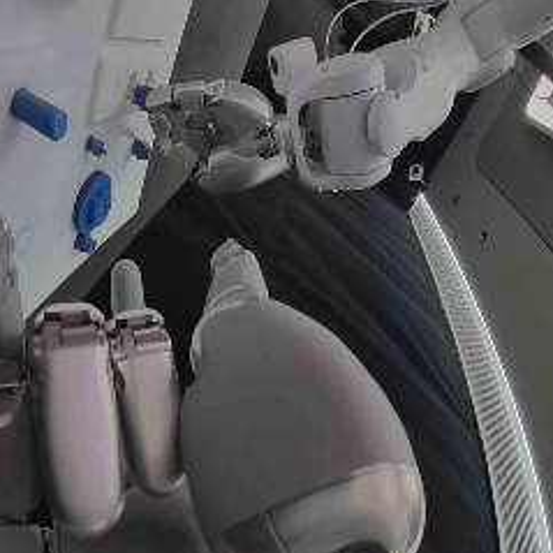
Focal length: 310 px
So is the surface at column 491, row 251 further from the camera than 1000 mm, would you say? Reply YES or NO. YES
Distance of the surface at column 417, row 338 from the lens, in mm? Roughly 1718 mm.
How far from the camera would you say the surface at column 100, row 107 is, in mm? Approximately 227 mm.
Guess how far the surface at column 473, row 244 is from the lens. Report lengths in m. Estimated at 2.47 m.
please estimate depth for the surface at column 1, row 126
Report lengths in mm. That's 123 mm.
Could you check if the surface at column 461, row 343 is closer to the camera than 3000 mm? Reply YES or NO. YES
